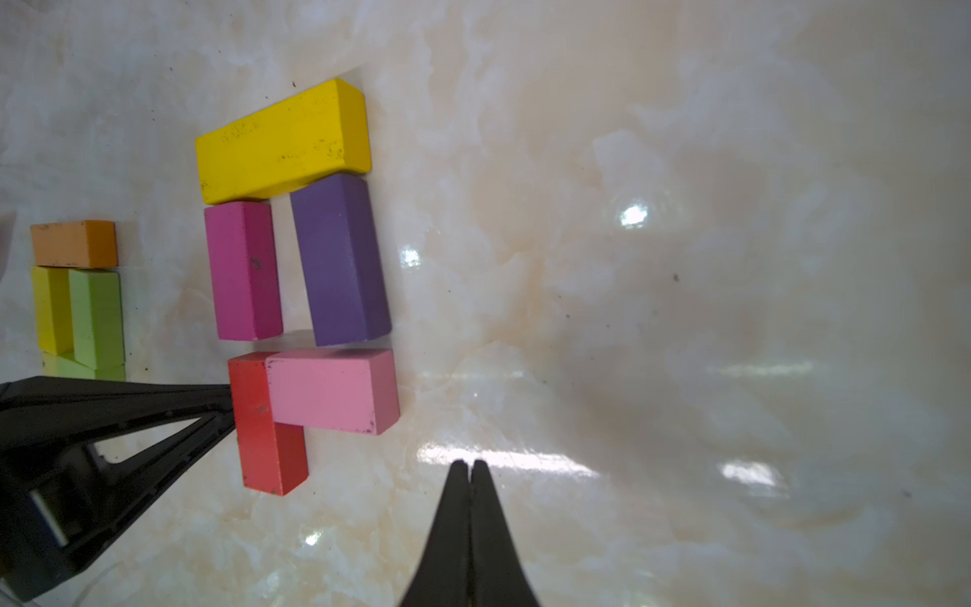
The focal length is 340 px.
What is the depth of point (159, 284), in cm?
21.3
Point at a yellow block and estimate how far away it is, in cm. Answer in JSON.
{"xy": [281, 142], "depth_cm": 14.1}
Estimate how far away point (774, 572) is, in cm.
9.8
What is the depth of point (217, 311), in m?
0.166
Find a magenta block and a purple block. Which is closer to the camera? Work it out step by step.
Magenta block: at (241, 271), depth ≈ 15.7 cm
Purple block: at (339, 259), depth ≈ 13.3 cm
Compare the depths: 13.3 < 15.7
Closer to the camera: purple block
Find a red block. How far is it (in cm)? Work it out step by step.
Location: (268, 441)
Edges: (259, 352), (278, 494)
Size in the image = √((278 − 259)² + (494 − 352)²) = 143 px
True size ≈ 6.4 cm
Distance from the camera = focal length × true size ÷ size in the image = 340 × 6.4 ÷ 143 = 15.2 cm
